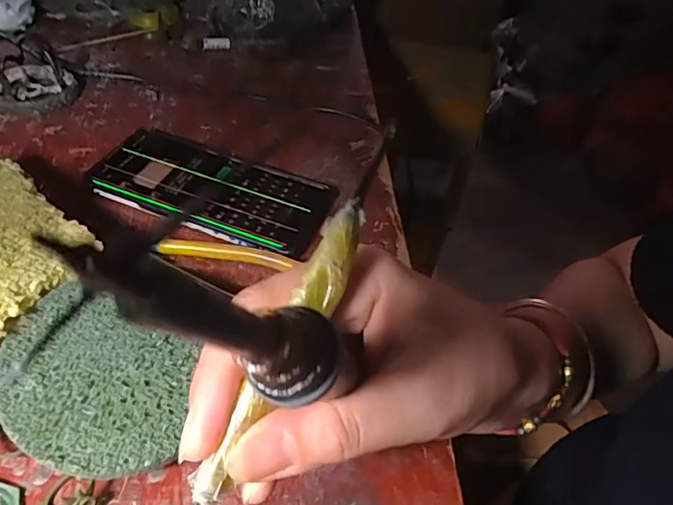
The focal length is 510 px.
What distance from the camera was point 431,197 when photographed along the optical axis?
0.935 m

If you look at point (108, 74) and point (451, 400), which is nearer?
point (451, 400)

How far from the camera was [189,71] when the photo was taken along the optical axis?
493 mm

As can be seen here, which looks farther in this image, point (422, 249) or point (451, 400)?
point (422, 249)

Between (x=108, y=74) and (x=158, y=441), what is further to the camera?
(x=108, y=74)

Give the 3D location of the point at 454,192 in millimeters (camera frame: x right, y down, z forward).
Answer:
(218, -112, 940)

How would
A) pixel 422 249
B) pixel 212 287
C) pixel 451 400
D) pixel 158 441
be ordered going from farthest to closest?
pixel 422 249 > pixel 212 287 > pixel 158 441 > pixel 451 400

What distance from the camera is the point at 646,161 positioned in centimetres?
158.1

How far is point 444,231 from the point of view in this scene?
1.008 meters

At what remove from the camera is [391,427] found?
154 mm

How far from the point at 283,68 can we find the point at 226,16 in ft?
0.299

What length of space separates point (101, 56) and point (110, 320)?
35.2 centimetres

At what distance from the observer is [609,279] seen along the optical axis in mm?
327

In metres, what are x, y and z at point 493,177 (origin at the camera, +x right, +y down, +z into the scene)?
(0.465, -0.222, 1.515)

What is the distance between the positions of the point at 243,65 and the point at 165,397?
394 millimetres

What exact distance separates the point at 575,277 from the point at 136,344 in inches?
10.60

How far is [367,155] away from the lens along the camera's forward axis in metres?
0.430

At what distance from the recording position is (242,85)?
0.497 metres

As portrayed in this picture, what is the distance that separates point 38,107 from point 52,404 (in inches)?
11.49

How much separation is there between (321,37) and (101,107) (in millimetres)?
248

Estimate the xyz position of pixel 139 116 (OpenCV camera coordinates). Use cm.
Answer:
(-16.9, -11.6, 43.4)

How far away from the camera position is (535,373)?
0.666ft

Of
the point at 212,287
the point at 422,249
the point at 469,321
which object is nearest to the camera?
the point at 469,321
